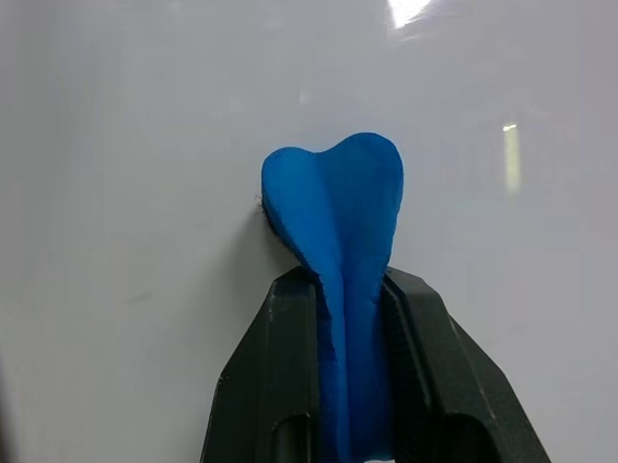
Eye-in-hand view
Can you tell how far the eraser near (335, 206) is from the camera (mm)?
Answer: Its depth is about 99 mm.
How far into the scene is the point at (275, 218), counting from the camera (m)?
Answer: It's 0.096 m away.
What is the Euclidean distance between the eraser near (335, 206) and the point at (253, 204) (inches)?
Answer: roughly 1.4 in
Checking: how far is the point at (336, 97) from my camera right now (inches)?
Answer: It's 5.4 in away.
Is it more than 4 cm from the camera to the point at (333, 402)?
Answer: Yes
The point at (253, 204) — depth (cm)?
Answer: Roughly 12.6 cm from the viewpoint.
